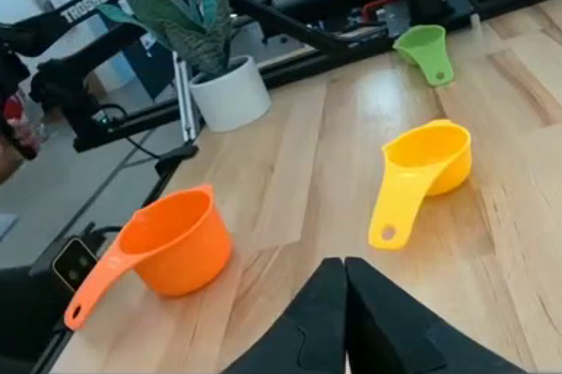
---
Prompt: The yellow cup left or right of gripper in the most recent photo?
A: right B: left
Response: A

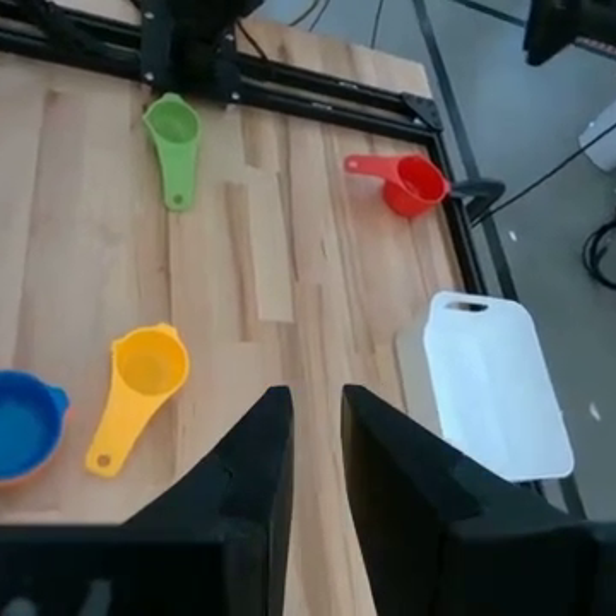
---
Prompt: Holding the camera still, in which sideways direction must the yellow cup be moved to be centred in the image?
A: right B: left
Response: A

